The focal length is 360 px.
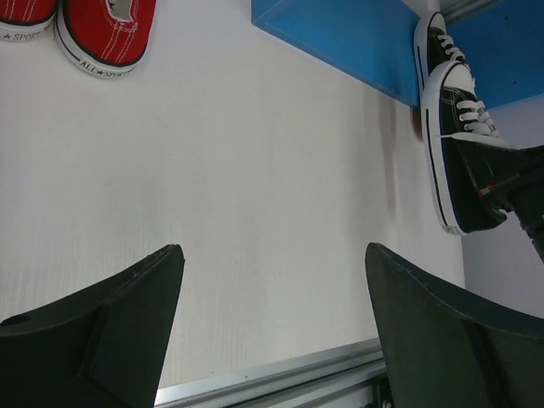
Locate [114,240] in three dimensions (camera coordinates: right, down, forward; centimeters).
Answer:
(-12.4, 2.9, 28.6)

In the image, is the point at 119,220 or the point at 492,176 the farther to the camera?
the point at 492,176

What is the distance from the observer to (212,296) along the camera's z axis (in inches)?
13.32

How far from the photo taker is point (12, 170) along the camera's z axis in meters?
0.25

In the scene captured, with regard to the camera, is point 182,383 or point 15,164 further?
point 182,383

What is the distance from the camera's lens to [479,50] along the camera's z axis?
27.51 inches

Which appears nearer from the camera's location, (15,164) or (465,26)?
(15,164)

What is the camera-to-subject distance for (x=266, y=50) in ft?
1.40

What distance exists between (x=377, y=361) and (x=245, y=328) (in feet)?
0.80

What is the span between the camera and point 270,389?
1.222ft

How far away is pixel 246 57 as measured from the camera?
40.6 cm

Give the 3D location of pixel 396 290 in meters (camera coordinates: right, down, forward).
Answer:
(0.038, 0.026, 0.110)

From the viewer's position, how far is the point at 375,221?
1.756 ft

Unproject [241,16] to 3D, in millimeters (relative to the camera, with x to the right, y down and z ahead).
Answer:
(-35, -211, 407)

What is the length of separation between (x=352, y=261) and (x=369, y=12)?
1.308 feet

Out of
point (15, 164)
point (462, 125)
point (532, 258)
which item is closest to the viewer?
point (15, 164)

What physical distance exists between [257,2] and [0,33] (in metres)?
0.26

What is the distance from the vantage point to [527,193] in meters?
0.41

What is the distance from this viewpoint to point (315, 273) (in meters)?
0.44

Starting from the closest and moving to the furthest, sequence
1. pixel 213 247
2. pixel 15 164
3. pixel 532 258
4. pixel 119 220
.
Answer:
pixel 15 164, pixel 119 220, pixel 213 247, pixel 532 258

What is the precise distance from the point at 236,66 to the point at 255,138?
0.264ft

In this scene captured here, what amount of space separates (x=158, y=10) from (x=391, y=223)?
0.43 m

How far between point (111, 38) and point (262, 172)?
198 mm
